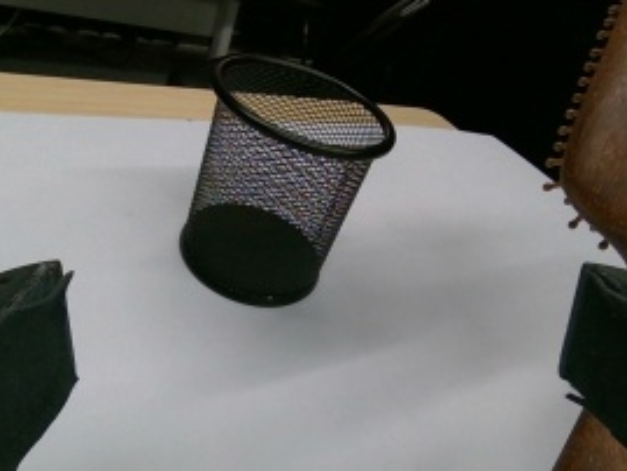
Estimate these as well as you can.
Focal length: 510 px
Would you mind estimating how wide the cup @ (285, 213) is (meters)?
Best guess: 0.074 m.
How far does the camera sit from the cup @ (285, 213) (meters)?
0.232 m.
